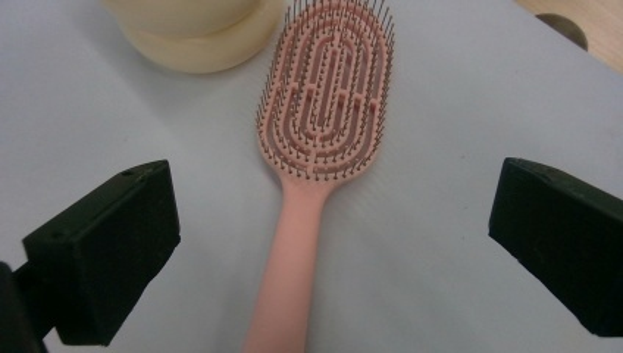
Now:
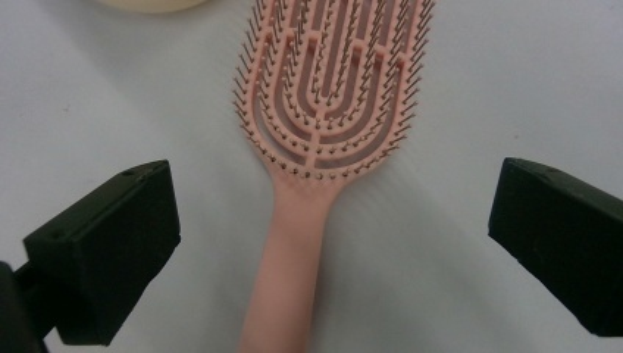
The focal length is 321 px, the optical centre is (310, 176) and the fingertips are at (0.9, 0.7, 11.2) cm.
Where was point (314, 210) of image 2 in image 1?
[313, 203]
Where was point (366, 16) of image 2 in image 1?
[347, 75]
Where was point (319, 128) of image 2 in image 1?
[316, 147]
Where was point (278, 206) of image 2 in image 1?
[285, 201]
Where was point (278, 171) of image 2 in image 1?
[286, 175]
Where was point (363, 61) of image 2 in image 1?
[346, 103]
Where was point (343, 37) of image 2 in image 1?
[331, 88]
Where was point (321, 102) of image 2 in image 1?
[316, 129]
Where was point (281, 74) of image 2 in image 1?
[288, 113]
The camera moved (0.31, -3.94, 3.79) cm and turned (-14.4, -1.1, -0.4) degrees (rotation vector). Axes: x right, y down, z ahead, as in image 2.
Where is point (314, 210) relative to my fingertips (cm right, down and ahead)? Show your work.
In image 1: (313, 203)
Lens distortion: small
Without the rotation = (313, 203) rotated by (14.4, 1.1, 0.4) degrees = (319, 122)
Shift in y = 122 - 210 = -88 px
Pixels from centre = 122 - 176 = -54 px
Depth = (focal length * move down - pixels from centre * move ahead) / shift = (321 * (-3.94) - (-54) * 3.79) / (-88) = (-1264.74 - (-204.66)) / (-88) = -1060.08 / (-88) = 12.0 cm
Right of the camera = (x - centre x) * depth / focal length = (314 - 310) * 12.0 / 321 = 0.1 cm
Down from the camera = (y - centre y) * depth / focal length = (210 - 176) * 12.0 / 321 = 1.3 cm
From the fingertips = (right, down, depth) - fingertips = (0.1, 1.3, 12.0) - (0.9, 0.7, 11.2) = (-0.8, 0.6, 0.8) cm
Would the fingertips close on that exact spot? maybe
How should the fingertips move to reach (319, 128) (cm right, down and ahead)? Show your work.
In image 1: (316, 147)
Lens distortion: small
Without the rotation = (316, 147) rotated by (14.4, 1.1, 0.4) degrees = (323, 62)
Shift in y = 62 - 128 = -66 px
Pixels from centre = 62 - 176 = -114 px
Depth = (focal length * move down - pixels from centre * move ahead) / shift = (321 * (-3.94) - (-114) * 3.79) / (-66) = (-1264.74 - (-432.06)) / (-66) = -832.68 / (-66) = 12.6 cm
Right of the camera = (x - centre x) * depth / focal length = (319 - 310) * 12.6 / 321 = 0.4 cm
Down from the camera = (y - centre y) * depth / focal length = (128 - 176) * 12.6 / 321 = -1.9 cm
From the fingertips = (right, down, depth) - fingertips = (0.4, -1.9, 12.6) - (0.9, 0.7, 11.2) = (-0.5, -2.6, 1.4) cm
Would the fingertips close on that exact spot? no
